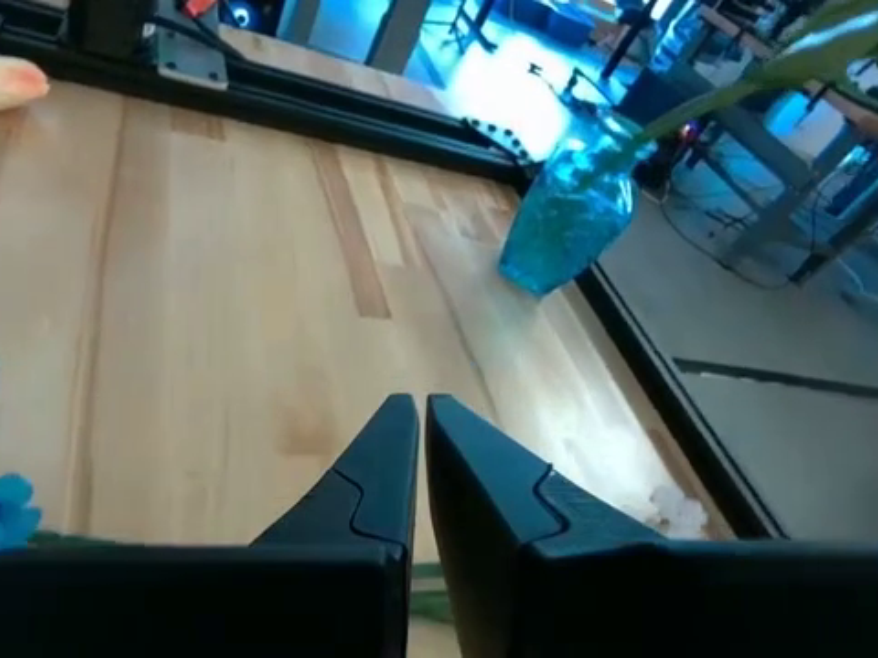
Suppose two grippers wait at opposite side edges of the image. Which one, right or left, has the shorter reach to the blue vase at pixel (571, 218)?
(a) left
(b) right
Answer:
b
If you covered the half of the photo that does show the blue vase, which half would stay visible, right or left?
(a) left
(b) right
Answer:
a
